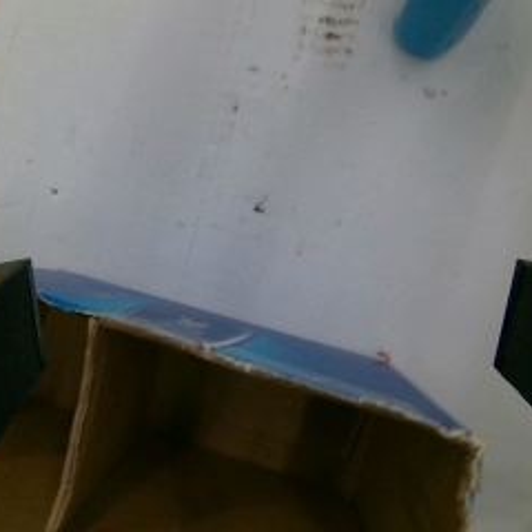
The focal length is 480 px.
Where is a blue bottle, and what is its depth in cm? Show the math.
Position in the image: (440, 32)
Edges: (395, 29), (466, 29)
Size in pixels = 466 - 395 = 71 px
Actual size ≈ 4.5 cm
Depth = focal length * actual size / size in pixels = 480 * 4.5 / 71 = 30.4 cm
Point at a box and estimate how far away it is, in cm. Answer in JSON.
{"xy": [200, 424], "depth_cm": 34.3}
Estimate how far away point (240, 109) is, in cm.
35.1
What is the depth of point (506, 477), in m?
0.322
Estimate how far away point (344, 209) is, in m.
0.340
